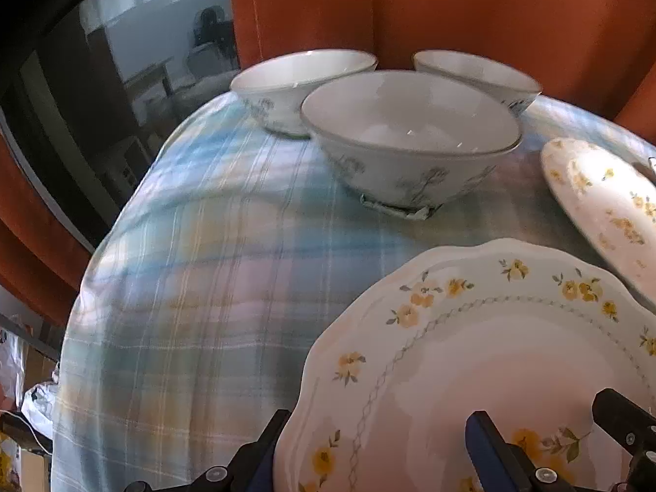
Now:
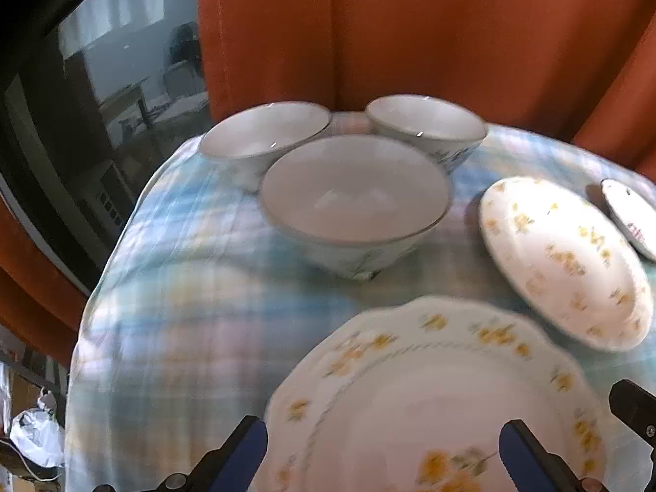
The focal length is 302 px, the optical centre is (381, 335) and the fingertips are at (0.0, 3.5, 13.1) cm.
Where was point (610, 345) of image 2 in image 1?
out of view
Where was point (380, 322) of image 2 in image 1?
[452, 263]
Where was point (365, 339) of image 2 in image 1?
[435, 282]
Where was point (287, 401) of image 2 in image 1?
[333, 355]
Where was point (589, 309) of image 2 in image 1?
[653, 277]
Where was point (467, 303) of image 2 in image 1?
[547, 251]
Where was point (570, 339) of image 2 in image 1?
[647, 302]
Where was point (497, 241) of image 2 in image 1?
[563, 191]
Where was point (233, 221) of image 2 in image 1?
[264, 162]
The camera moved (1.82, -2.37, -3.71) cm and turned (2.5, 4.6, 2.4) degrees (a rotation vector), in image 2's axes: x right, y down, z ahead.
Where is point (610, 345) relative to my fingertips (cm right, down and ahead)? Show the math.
In image 1: out of view, so can't triangulate
Estimated depth ≈ 18.0 cm
Right of the camera ≈ 17.3 cm
Down from the camera ≈ 0.7 cm
Offset = (right, down, depth) − fingertips = (17.3, 0.7, 18.0) − (0.0, 3.5, 13.1) = (17.3, -2.8, 4.9) cm
Between the fingers? no
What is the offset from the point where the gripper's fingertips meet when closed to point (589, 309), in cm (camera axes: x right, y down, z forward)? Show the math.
In image 1: (653, 277)
Lens distortion: too large to triangulate
Estimated depth ≈ 22.1 cm
Right of the camera ≈ 18.4 cm
Down from the camera ≈ -2.3 cm
Offset = (right, down, depth) − fingertips = (18.4, -2.3, 22.1) − (0.0, 3.5, 13.1) = (18.4, -5.8, 9.0) cm
Between the fingers? no
